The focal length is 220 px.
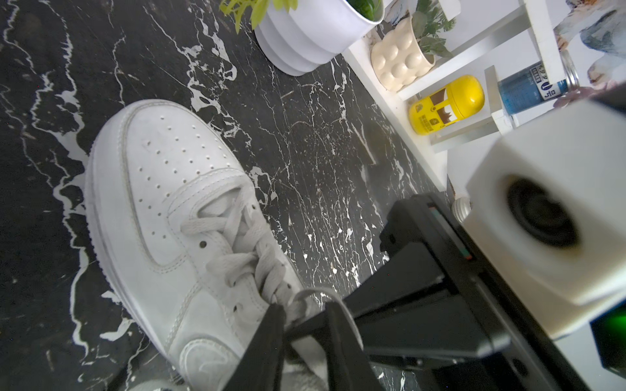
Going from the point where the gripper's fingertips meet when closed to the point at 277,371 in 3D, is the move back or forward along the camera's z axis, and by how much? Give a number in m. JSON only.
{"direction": "back", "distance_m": 0.021}

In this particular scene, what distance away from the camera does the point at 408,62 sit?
15.15 inches

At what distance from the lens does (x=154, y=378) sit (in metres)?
0.148

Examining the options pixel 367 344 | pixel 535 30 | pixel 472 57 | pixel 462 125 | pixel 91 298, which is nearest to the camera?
pixel 367 344

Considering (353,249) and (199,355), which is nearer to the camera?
(199,355)

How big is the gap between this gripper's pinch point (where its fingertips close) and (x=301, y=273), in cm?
14.7

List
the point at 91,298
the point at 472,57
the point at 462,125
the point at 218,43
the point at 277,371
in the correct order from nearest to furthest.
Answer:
the point at 277,371 → the point at 91,298 → the point at 218,43 → the point at 472,57 → the point at 462,125

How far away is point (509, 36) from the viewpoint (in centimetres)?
33.4

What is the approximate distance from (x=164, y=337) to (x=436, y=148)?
592 mm

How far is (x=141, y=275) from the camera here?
0.124 metres

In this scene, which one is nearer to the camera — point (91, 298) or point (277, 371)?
point (277, 371)

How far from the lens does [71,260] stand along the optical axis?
13.6cm

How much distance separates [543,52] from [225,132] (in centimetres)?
43.0

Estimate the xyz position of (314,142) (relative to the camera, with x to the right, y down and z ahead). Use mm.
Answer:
(11, -61, 295)

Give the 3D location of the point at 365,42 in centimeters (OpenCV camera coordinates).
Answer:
(11.5, -27.1, 42.5)

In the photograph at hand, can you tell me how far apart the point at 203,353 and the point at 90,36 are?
227 millimetres

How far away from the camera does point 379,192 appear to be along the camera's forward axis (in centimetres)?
37.0

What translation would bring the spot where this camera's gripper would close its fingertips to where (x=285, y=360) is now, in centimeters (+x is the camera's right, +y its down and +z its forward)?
(-0.9, 2.1, 0.4)

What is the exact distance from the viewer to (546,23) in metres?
0.277

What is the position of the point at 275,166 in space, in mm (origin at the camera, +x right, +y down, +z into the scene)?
(-35, -26, 248)

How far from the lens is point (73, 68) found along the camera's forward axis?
15.6cm

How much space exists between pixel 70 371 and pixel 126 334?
27mm

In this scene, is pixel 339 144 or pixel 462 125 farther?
pixel 462 125

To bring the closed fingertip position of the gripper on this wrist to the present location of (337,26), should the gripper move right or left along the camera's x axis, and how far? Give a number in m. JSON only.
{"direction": "right", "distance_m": 0.031}

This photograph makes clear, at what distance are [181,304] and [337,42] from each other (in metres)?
0.257

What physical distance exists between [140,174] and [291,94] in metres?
0.210

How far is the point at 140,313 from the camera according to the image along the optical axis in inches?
5.04
